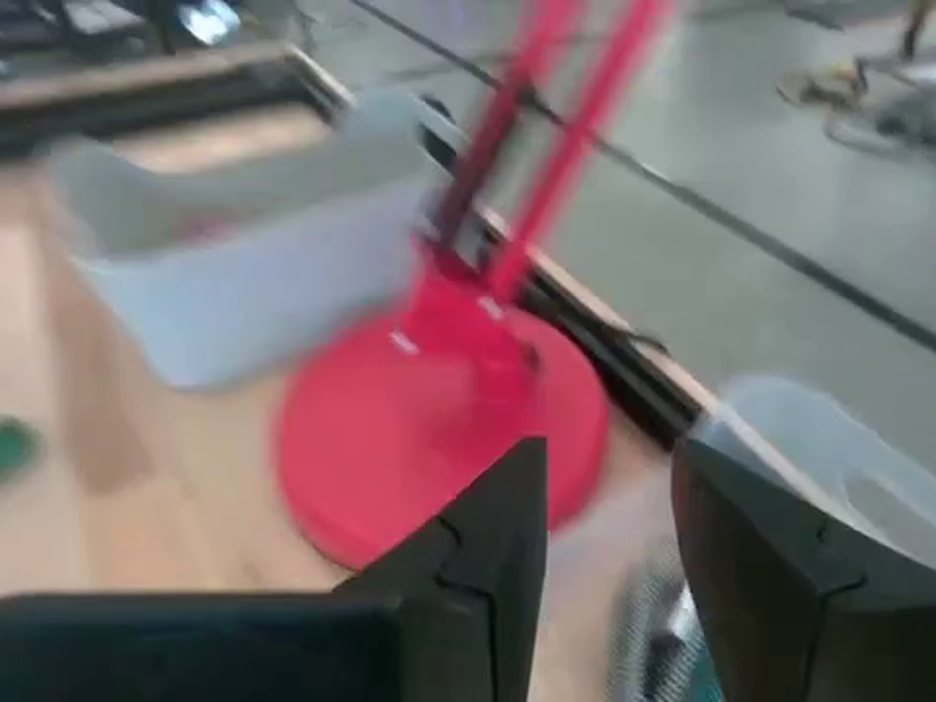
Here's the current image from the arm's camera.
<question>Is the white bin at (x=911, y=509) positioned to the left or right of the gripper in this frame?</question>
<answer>Right</answer>
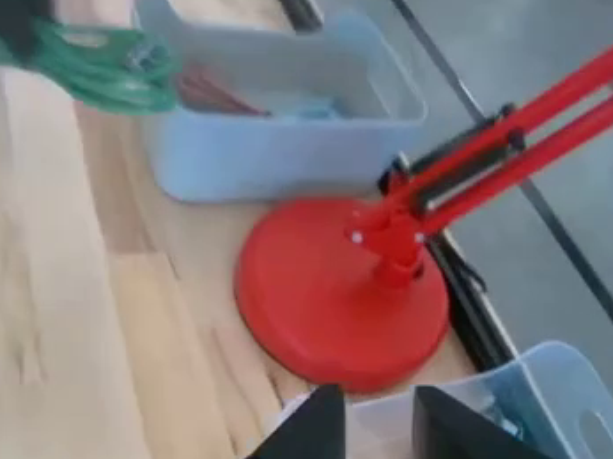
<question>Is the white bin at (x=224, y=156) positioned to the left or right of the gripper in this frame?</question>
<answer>Left</answer>
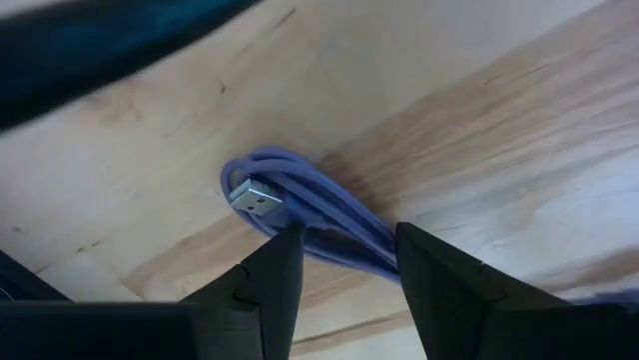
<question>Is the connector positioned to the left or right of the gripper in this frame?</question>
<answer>Left</answer>
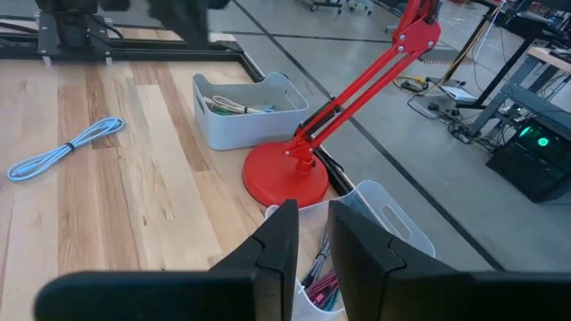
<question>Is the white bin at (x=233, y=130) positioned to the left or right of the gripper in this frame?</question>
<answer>Left</answer>
